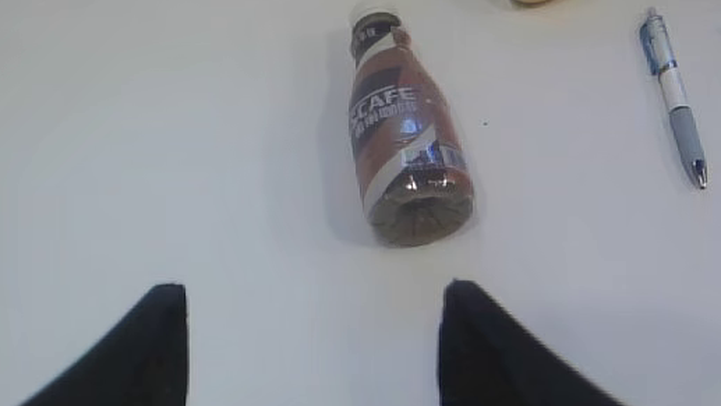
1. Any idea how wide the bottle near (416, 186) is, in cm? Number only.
5.4
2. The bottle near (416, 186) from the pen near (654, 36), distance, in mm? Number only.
232
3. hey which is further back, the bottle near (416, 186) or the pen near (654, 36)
pen
